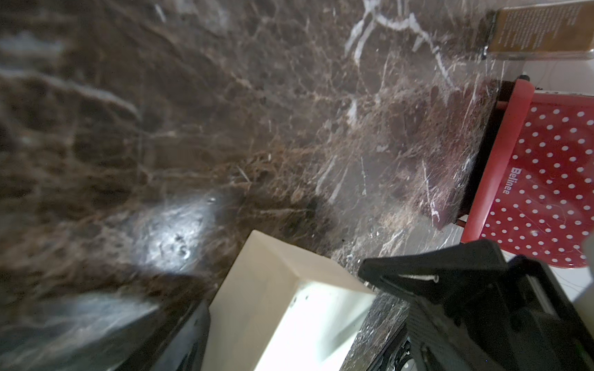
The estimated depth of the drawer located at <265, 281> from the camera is 3.7 inches.
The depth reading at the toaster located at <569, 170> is 12.5 inches.
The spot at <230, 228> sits 3.9 inches from the camera.
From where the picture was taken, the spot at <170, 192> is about 3.1 inches away.
